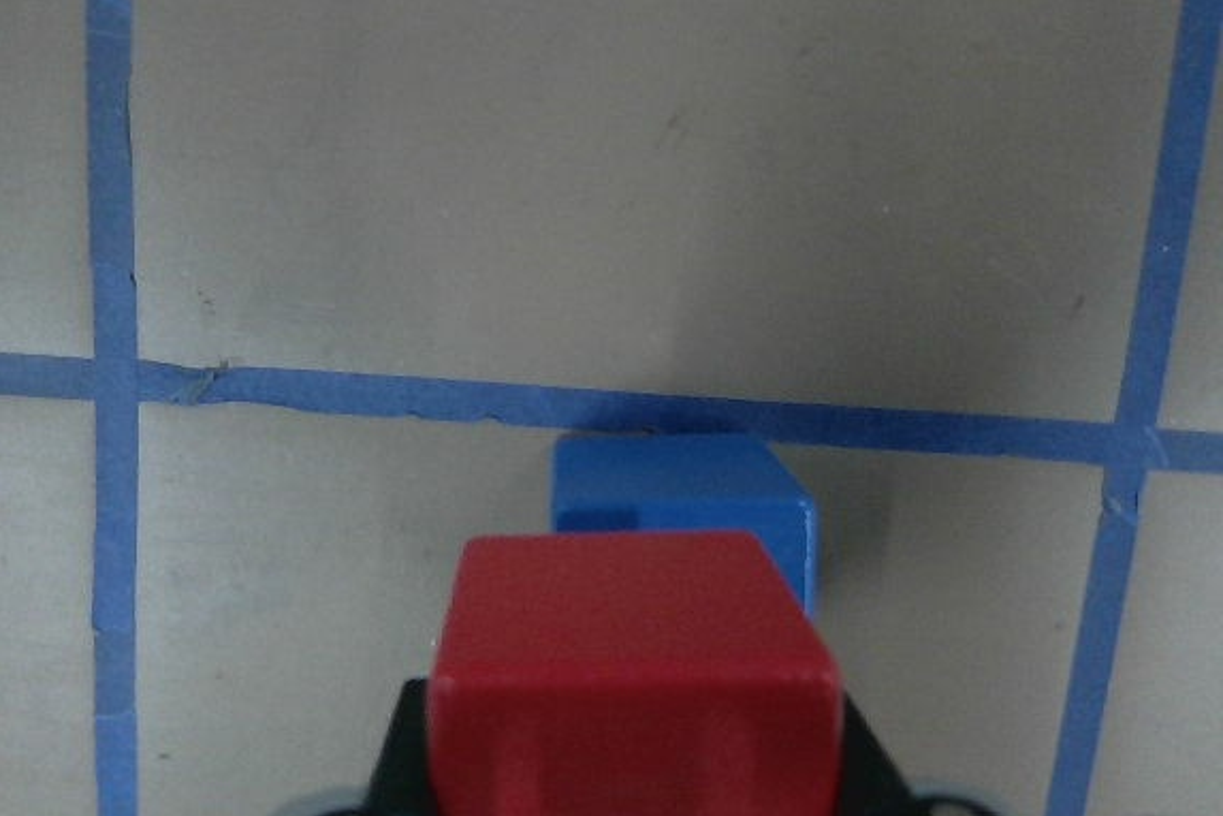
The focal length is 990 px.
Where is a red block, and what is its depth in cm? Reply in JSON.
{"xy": [637, 697], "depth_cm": 11.6}
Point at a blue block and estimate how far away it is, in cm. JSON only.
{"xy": [617, 483], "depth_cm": 19.5}
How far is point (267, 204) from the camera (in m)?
0.222
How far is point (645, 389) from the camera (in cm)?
23.0
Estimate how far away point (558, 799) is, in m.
0.118
